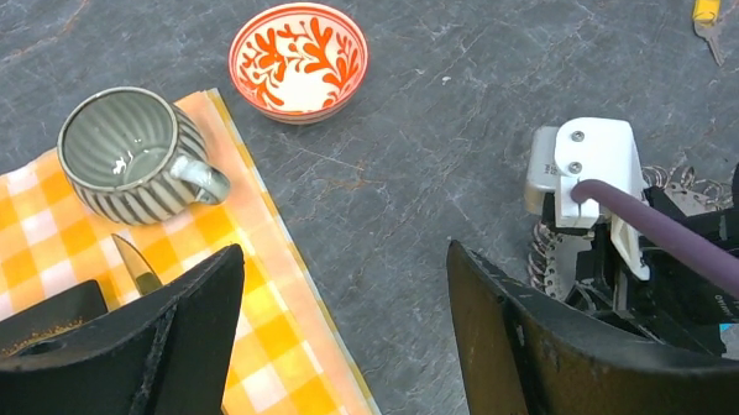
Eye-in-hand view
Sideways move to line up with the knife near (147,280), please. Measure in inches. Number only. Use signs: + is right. -6.2
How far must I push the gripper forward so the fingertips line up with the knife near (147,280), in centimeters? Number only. 10.7
